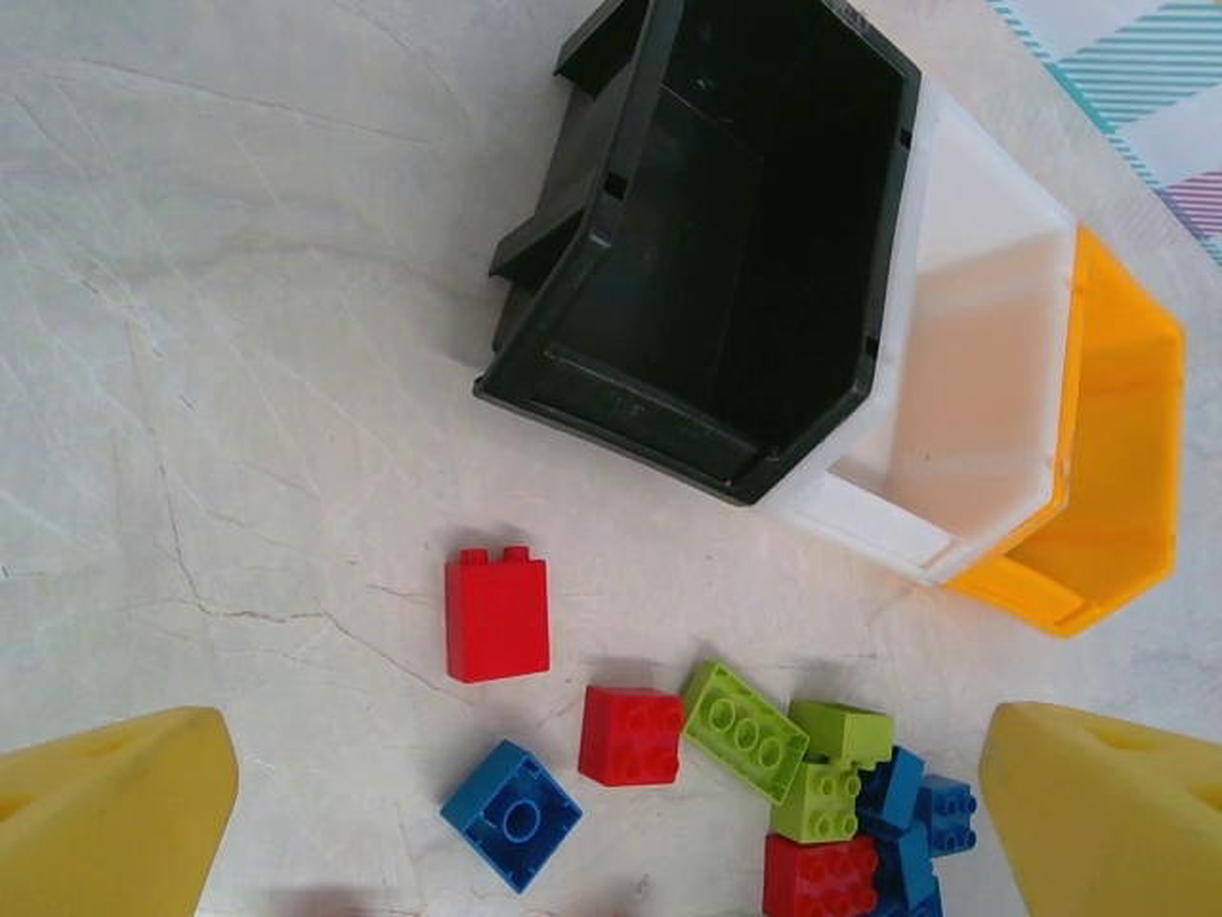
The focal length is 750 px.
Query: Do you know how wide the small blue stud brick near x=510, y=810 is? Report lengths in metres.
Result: The small blue stud brick near x=510, y=810 is approximately 0.036 m in width.
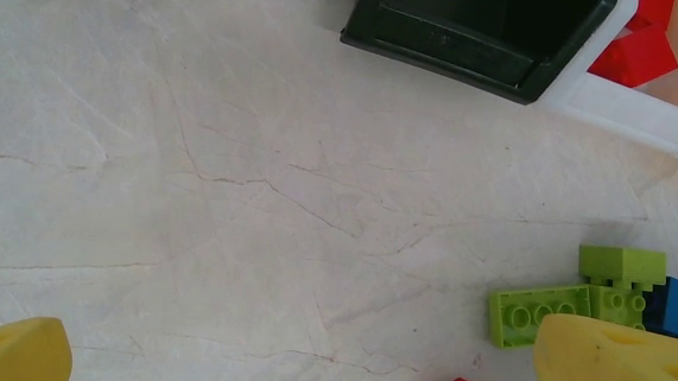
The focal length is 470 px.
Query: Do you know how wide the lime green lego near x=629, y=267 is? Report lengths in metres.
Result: The lime green lego near x=629, y=267 is approximately 0.023 m in width.
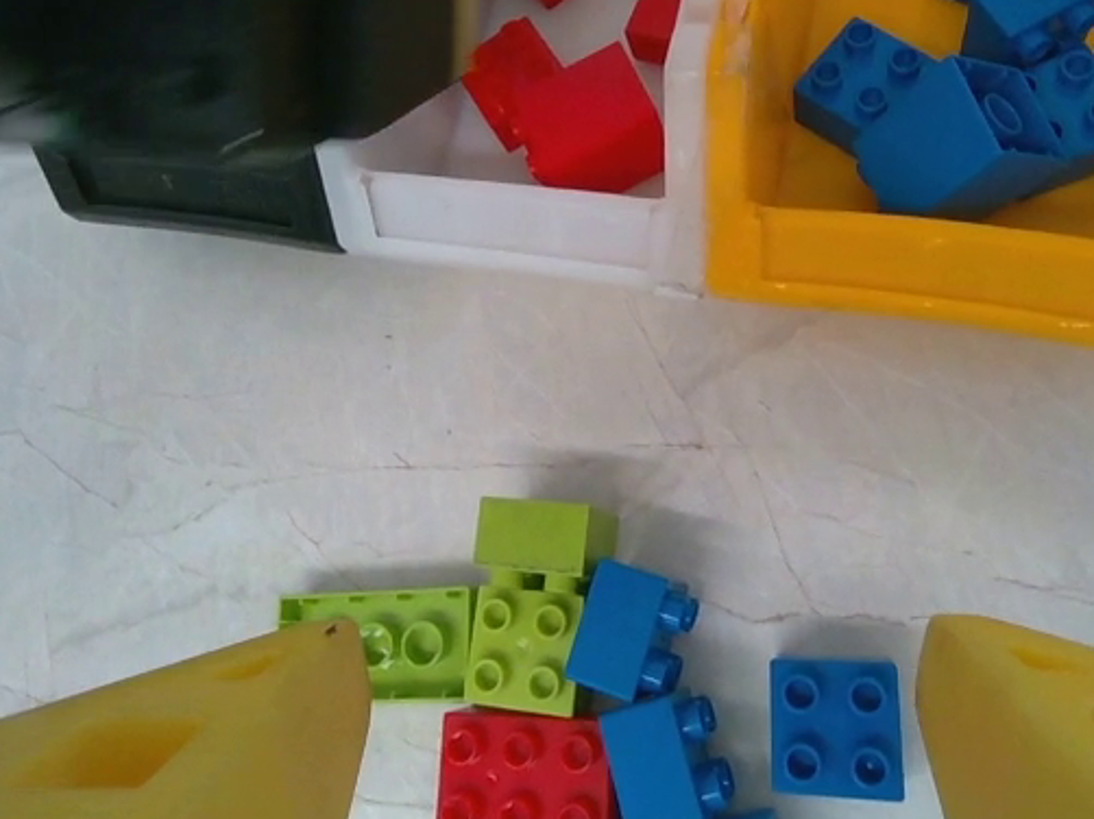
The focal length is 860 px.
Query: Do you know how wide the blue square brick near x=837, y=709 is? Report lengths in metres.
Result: The blue square brick near x=837, y=709 is approximately 0.031 m in width.
